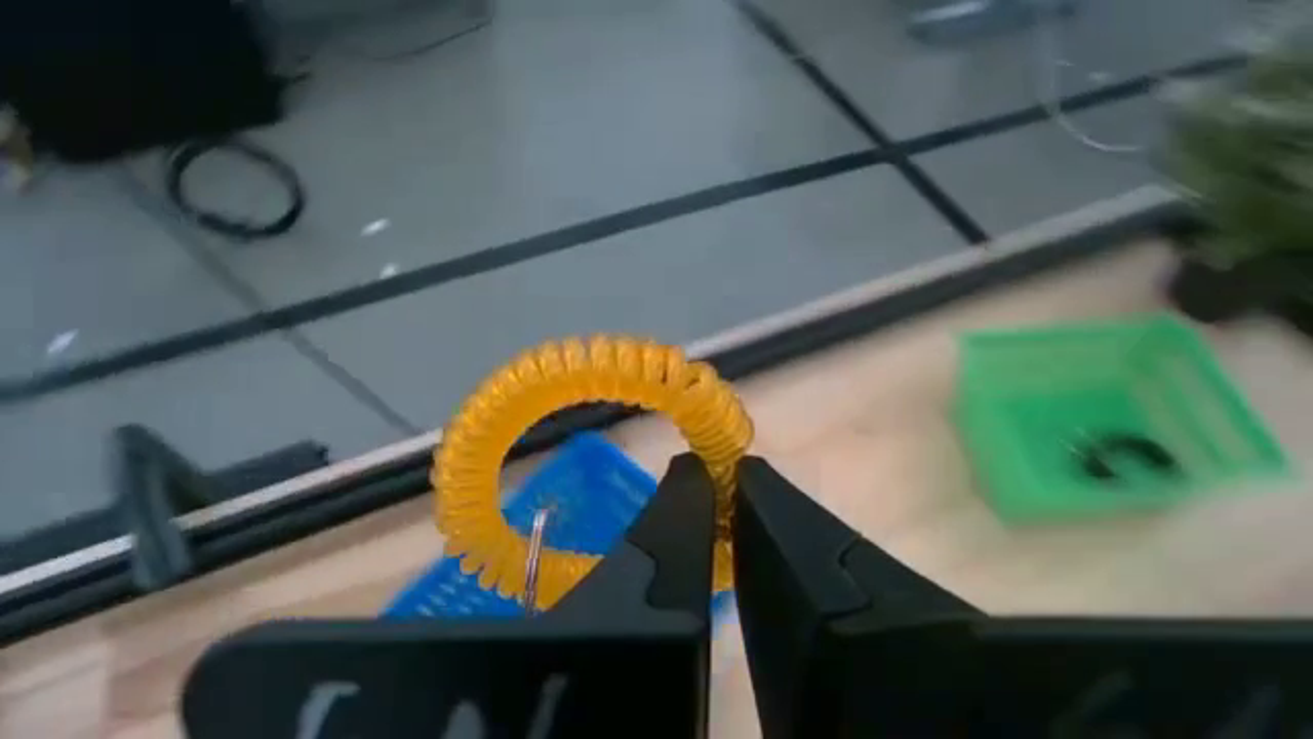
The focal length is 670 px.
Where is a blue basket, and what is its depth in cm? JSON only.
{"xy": [589, 483], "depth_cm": 36.3}
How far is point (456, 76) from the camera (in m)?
2.159
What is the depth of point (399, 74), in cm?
215.2
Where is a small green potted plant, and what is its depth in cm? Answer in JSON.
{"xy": [1242, 142], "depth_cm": 39.0}
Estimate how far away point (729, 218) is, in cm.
181.6
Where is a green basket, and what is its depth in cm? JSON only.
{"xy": [1073, 382], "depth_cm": 44.6}
